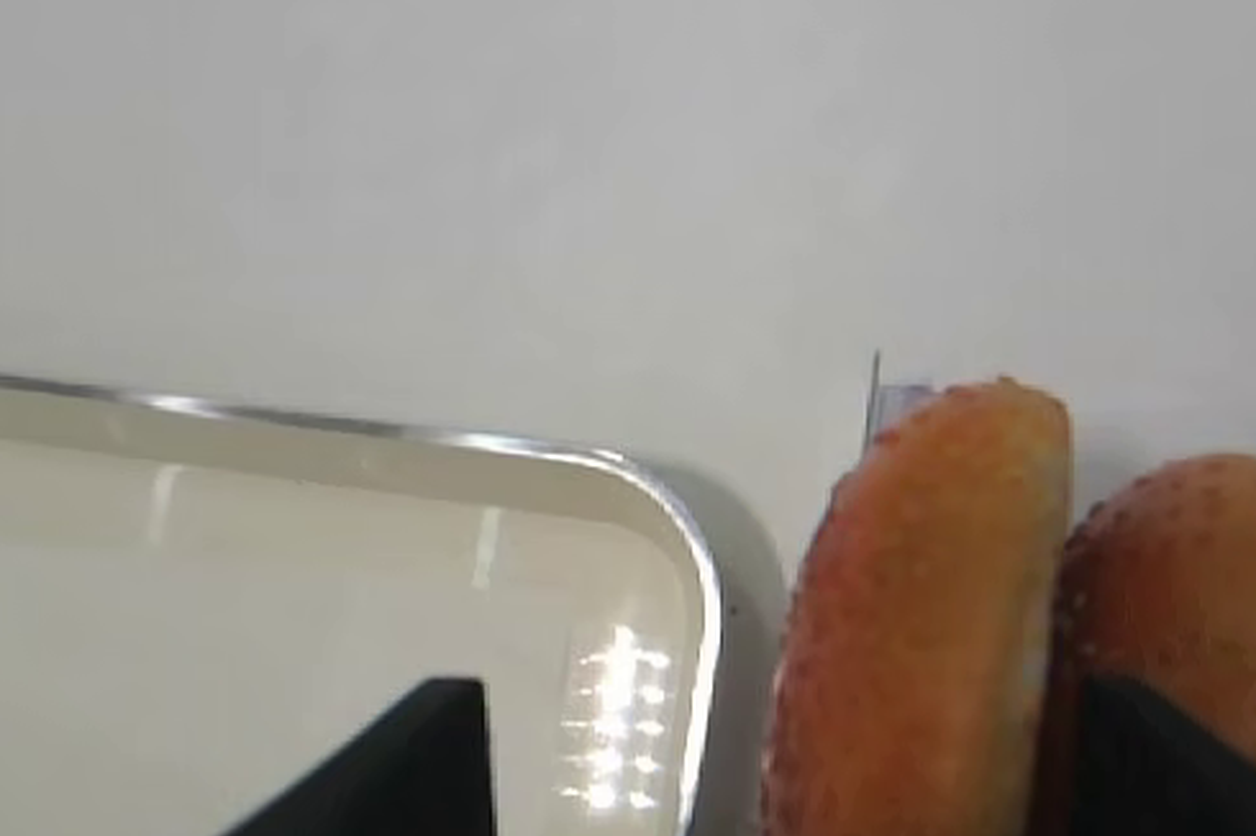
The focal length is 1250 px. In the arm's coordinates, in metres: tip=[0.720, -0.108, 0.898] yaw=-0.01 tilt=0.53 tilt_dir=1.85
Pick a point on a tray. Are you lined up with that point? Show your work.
Tray: pixel (413, 721)
Spot straight below the gripper: (786, 754)
Gap right in the image ≈ -0.027 m
Gap up in the image ≈ 0.004 m
Image right, in the arm's axes = (cos(yaw), sin(yaw)) = (cos(-0.01), sin(-0.01)) = (1.000, -0.010)
Image up, in the arm's axes = (-sin(yaw), cos(yaw)) = (0.010, 1.000)
Move = gap right × image right + gap up × image up = -0.027 × (1.000, -0.010) + 0.004 × (0.010, 1.000) = (-0.027, 0.004) m
Goal = tip + move = (0.720, -0.108) + (-0.027, 0.004) = (0.693, -0.104) m
Distance to move = √((-0.027)² + 0.004²) = 0.027 m
Lined up (within 0.02 m)? 0.027 ≥ 0.02, so no
